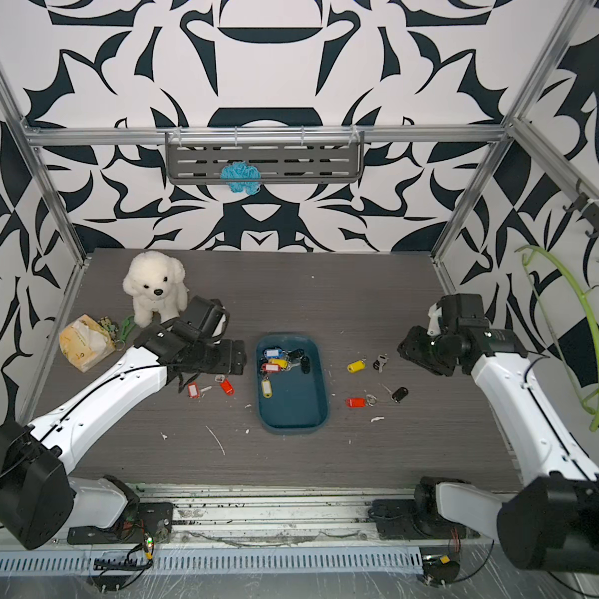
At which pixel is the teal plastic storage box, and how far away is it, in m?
(301, 404), 0.900 m
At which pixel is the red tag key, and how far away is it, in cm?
(371, 401), 91.6 cm
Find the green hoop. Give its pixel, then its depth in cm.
(559, 261), 75.9 cm
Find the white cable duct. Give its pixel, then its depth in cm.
(163, 560), 71.7 cm
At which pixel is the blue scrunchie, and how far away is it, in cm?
(236, 169), 92.0 cm
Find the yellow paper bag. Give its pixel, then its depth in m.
(85, 342), 0.959 m
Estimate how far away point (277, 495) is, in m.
0.804
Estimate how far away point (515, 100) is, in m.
0.894
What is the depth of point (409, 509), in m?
0.758
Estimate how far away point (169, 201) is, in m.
1.119
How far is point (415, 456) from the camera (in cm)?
84.1
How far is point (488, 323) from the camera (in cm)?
62.6
